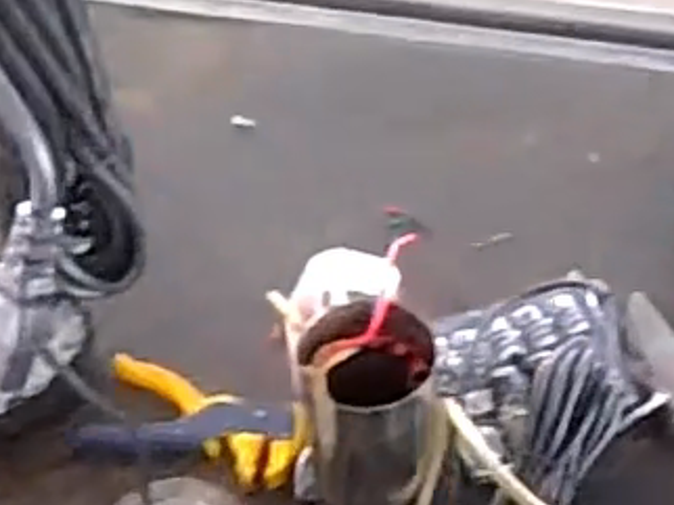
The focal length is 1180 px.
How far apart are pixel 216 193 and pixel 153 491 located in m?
0.35

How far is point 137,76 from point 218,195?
0.14 meters

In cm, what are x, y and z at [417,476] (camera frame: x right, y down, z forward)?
(5.6, 15.6, 81.5)

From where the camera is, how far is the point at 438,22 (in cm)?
124.2

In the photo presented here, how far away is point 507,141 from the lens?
1.14m

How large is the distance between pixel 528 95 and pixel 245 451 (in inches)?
18.53

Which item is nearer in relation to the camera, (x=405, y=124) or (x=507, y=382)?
(x=507, y=382)

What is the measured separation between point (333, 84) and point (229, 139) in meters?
0.12

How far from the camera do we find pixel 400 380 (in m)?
0.81

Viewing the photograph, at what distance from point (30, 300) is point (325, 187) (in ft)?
2.53

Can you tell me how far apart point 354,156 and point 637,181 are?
0.906 feet

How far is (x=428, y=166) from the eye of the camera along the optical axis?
1.15 m

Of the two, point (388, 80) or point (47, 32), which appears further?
point (388, 80)

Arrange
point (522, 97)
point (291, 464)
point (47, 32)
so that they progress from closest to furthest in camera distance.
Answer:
point (47, 32) → point (291, 464) → point (522, 97)

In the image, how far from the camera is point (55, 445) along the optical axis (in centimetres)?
90.9

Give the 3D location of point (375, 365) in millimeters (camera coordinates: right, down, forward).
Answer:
(27, 78, 811)

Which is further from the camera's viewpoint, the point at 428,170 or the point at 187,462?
the point at 428,170

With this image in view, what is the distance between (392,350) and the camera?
809 millimetres

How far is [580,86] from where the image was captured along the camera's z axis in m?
1.16

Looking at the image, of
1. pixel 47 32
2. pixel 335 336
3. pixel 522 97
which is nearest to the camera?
pixel 47 32

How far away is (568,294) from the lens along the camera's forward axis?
3.176ft

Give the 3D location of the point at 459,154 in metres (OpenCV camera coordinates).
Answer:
(0.119, -0.095, 1.142)

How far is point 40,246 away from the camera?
0.39 metres
